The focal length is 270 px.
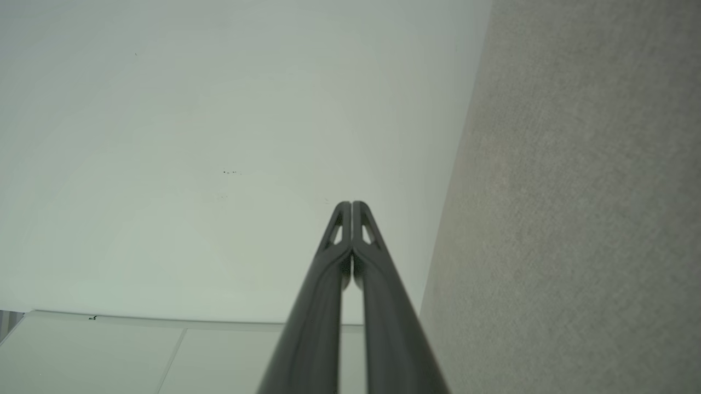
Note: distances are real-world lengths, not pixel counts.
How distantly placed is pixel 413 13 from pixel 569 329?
1.649 feet

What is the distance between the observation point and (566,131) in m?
0.17

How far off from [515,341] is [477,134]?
7.84 inches

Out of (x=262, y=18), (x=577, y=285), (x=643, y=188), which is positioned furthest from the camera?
(x=262, y=18)

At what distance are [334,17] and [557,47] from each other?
402 millimetres

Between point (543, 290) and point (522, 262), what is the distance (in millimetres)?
26

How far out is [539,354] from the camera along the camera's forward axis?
0.19 m

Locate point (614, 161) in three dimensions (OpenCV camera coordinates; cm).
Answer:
(14.2, -1.8, 13.6)

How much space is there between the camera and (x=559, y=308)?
0.17m

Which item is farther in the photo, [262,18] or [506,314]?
[262,18]

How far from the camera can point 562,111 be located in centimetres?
16.9

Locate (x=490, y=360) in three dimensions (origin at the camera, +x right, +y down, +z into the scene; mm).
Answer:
(138, 162, 253)

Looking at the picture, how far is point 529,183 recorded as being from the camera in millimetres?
199

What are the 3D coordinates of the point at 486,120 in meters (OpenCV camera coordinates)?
(0.138, -0.074, 0.265)

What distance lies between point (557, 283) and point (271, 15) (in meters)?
0.55

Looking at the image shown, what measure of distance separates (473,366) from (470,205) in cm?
17.9

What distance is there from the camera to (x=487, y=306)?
0.26m

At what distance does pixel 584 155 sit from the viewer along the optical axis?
6.06 inches

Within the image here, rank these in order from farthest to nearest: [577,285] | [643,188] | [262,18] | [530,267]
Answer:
1. [262,18]
2. [530,267]
3. [577,285]
4. [643,188]

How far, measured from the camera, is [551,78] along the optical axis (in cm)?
17.7

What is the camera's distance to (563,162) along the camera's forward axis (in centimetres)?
16.9

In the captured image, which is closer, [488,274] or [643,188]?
[643,188]
